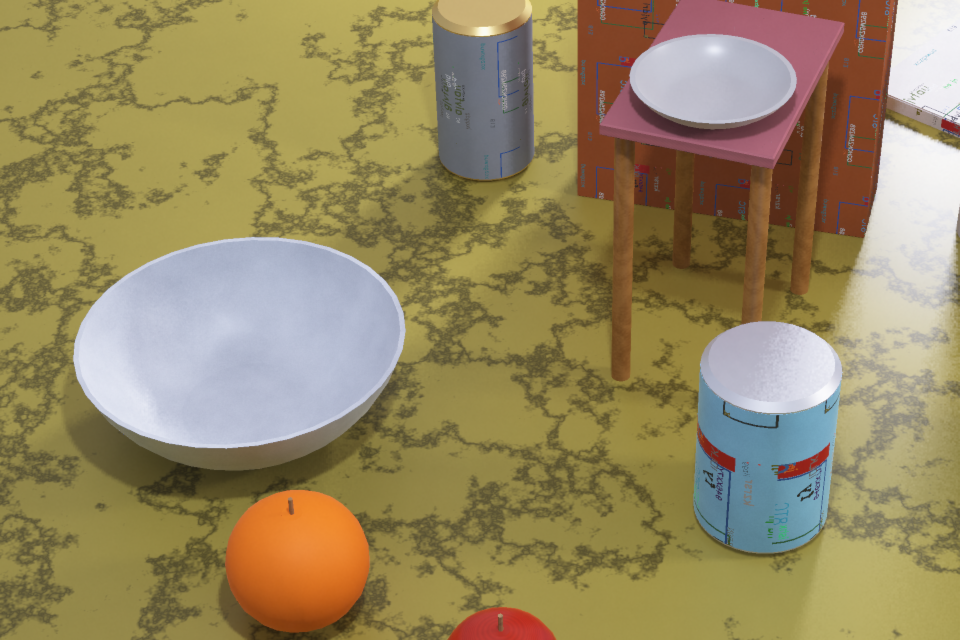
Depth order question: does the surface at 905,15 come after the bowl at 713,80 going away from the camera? yes
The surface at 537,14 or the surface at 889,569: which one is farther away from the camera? the surface at 537,14
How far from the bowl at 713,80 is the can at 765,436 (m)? 0.21 m
